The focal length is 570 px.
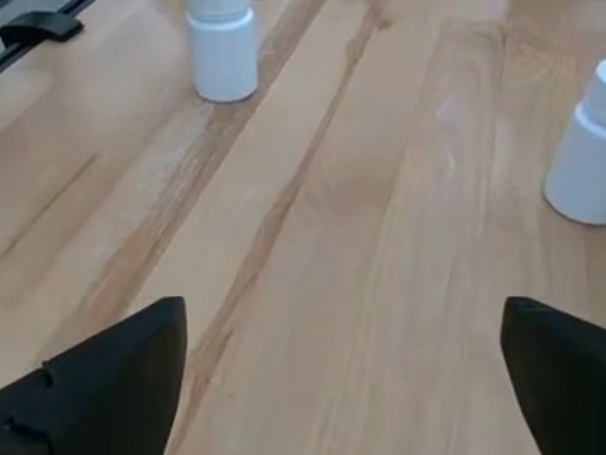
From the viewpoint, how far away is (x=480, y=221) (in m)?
0.282

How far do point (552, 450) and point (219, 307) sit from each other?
0.564 feet

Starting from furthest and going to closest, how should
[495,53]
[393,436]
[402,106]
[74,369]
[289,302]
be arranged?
[495,53], [402,106], [289,302], [393,436], [74,369]

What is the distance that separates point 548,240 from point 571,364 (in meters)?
0.203

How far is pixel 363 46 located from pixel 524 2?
150mm

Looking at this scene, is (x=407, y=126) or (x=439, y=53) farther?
(x=439, y=53)

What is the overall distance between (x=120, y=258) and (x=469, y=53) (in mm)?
275

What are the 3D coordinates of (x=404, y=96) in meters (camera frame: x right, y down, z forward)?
(0.063, -0.082, 0.361)

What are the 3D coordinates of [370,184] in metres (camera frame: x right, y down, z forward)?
(0.035, -0.023, 0.302)

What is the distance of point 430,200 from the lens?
0.960 ft

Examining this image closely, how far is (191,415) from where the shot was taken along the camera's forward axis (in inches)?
8.31

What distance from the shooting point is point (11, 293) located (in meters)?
0.250

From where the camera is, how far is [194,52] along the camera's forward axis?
0.338 metres

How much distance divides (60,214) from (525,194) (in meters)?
0.236

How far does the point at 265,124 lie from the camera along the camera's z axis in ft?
1.114

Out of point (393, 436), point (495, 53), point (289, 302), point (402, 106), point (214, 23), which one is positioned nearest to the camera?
point (393, 436)

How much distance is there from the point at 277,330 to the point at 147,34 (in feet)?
0.925

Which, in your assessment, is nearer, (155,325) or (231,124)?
(155,325)

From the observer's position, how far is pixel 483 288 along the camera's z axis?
0.829ft

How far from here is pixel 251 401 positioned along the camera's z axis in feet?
0.706

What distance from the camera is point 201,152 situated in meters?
0.320

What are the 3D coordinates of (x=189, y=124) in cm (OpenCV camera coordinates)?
(-6.8, -6.1, 34.0)
